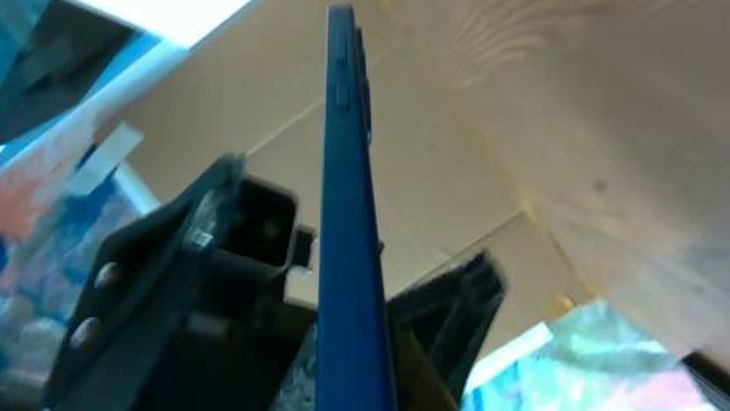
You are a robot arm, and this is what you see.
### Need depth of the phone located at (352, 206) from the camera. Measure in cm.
8.9 cm

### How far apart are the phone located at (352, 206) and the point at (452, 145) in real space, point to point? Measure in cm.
83.4 cm

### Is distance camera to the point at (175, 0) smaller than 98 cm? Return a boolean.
true

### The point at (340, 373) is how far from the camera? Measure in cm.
6.7 cm

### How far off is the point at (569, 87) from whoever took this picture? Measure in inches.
15.4 in

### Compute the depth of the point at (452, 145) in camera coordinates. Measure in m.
0.899 m

